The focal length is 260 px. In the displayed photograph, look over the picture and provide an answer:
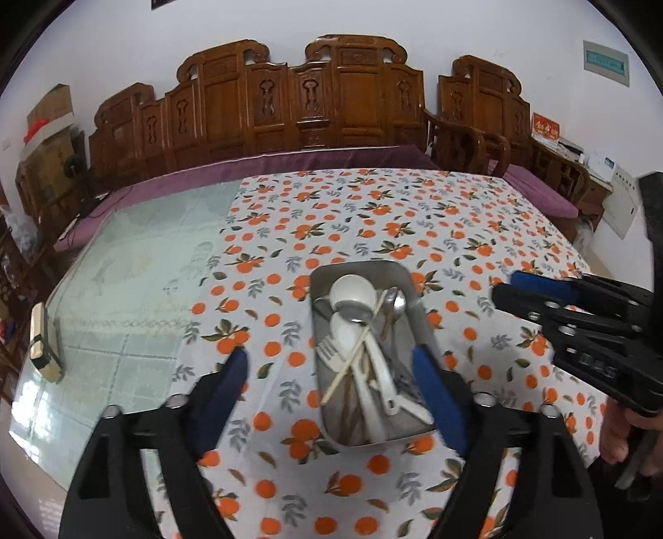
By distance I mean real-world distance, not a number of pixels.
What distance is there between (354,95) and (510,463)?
1.436 meters

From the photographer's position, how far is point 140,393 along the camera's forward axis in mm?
242

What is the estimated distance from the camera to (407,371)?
0.874 ft

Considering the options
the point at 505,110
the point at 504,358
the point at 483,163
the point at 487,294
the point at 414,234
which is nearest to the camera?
the point at 504,358

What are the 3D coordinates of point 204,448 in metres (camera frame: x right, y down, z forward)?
(-0.045, 0.059, 0.068)

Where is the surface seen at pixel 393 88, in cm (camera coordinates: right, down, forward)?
(32.3, -100.4, 101.4)

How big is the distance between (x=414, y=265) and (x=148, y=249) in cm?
54.3

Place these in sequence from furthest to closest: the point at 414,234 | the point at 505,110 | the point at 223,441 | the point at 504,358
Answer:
the point at 505,110
the point at 414,234
the point at 504,358
the point at 223,441

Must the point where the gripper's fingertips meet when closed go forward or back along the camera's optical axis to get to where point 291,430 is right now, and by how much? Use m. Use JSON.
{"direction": "forward", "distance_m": 0.094}

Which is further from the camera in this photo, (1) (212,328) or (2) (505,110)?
(2) (505,110)

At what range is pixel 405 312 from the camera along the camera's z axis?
1.056ft

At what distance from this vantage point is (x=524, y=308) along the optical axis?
0.403 ft

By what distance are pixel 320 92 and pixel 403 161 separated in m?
0.558

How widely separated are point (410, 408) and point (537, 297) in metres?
0.168

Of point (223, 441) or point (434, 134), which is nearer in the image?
point (223, 441)

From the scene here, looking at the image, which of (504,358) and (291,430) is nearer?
(291,430)

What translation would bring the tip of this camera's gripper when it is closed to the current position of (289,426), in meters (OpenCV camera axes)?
(-0.043, 0.112, 0.097)

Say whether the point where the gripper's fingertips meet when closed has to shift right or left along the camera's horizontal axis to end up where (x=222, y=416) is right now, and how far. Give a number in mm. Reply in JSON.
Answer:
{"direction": "left", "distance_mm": 44}

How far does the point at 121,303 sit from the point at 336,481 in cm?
44.6

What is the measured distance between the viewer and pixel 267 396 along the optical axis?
0.250m

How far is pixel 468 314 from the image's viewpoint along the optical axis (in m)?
0.318

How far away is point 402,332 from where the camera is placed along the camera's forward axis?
30.2 cm

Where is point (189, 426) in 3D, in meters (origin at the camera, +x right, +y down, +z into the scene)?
(-0.048, 0.049, 0.067)

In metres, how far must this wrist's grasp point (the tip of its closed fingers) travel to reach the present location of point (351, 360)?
0.142

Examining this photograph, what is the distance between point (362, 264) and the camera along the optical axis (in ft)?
1.037

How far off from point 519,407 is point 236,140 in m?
1.453

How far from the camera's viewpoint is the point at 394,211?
1.649 feet
